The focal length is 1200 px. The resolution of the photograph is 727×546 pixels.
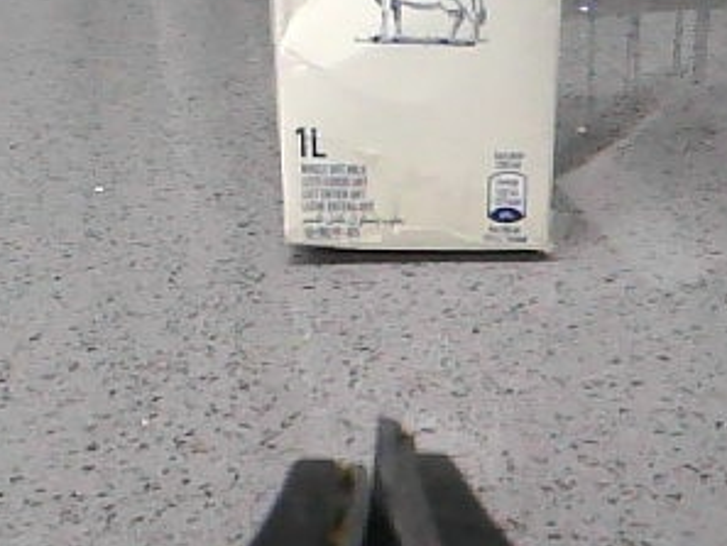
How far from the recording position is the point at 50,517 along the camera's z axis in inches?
9.54

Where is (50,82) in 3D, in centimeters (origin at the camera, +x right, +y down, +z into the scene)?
(-13.2, -8.0, 50.4)

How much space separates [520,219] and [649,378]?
0.066 meters

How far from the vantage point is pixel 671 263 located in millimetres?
328

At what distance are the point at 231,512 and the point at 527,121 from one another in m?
0.132

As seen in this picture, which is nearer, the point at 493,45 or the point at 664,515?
the point at 664,515

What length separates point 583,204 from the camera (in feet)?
1.200

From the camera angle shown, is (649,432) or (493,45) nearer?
(649,432)

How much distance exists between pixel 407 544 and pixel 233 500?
0.150 metres

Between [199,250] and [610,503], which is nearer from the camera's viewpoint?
[610,503]

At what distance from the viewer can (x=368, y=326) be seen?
0.305 metres

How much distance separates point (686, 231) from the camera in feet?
1.131

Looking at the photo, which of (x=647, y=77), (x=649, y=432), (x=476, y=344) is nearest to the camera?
(x=649, y=432)

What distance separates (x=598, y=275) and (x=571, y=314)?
0.024 meters

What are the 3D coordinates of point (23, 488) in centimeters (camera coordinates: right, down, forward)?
(-7.1, 4.5, 25.1)

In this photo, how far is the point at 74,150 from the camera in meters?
0.431

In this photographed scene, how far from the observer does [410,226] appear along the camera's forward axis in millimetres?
327

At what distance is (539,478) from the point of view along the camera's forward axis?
0.803 feet

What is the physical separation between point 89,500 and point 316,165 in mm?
115

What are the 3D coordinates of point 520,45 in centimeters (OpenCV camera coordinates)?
(4.0, -5.7, 30.2)

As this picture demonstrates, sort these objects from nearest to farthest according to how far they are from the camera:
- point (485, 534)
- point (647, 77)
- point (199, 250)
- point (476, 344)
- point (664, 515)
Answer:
1. point (485, 534)
2. point (664, 515)
3. point (476, 344)
4. point (199, 250)
5. point (647, 77)

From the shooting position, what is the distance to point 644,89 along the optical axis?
18.14 inches

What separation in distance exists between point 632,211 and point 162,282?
14.1 centimetres
